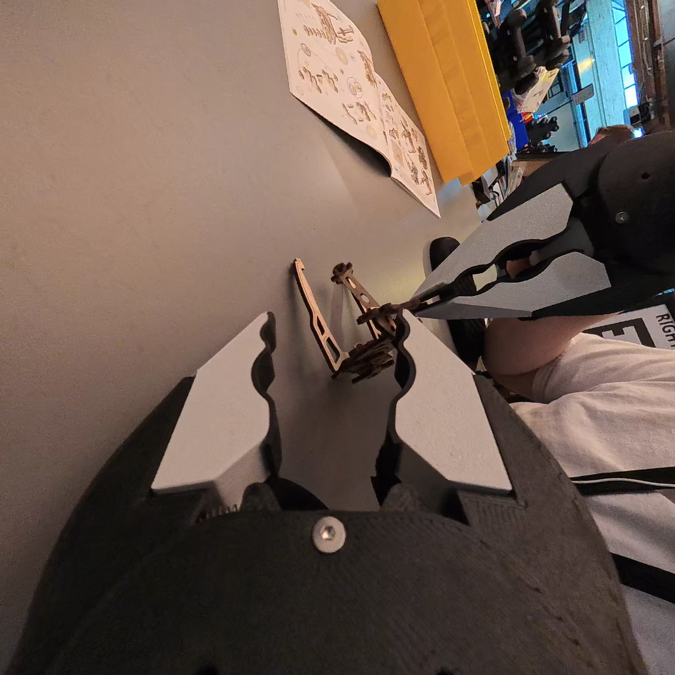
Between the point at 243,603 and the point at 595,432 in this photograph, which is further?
the point at 595,432

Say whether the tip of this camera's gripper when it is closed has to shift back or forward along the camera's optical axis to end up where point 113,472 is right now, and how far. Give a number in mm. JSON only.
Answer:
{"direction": "back", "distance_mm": 88}

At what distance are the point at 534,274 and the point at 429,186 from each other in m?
0.340

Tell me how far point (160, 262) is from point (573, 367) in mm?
456

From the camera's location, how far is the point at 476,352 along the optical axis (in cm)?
40.8

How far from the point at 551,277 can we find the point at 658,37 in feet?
21.923

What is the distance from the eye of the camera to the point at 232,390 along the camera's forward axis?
0.086 meters

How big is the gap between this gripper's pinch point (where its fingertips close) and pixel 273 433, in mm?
90

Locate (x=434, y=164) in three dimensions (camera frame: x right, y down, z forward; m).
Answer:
(0.166, -0.296, 0.485)

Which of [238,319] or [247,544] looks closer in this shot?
[247,544]

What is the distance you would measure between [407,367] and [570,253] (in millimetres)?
132

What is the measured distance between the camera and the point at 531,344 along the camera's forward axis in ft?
1.194

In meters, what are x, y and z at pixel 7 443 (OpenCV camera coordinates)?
(-0.095, 0.031, 0.082)

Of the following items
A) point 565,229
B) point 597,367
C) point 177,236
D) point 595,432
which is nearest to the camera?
point 177,236

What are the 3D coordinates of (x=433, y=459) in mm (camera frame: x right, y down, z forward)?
(22, 28, 66)

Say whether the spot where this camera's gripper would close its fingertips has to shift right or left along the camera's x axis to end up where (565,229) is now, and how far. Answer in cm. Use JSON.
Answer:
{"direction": "right", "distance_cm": 12.7}

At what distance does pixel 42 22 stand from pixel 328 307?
0.564ft

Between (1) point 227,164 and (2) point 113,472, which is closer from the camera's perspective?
(2) point 113,472

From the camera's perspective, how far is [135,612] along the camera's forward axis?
0.042 metres

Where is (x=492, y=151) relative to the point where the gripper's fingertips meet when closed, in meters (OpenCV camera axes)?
(0.241, -0.274, 0.286)

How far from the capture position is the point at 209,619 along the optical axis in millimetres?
41

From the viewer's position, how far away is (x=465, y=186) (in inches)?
25.55

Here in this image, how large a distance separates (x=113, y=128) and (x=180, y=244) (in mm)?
50

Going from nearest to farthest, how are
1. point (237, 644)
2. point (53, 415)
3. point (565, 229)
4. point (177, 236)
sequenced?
point (237, 644) → point (53, 415) → point (177, 236) → point (565, 229)

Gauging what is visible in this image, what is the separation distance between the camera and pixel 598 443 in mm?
259

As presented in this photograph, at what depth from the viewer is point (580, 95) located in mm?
4472

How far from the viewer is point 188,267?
0.431ft
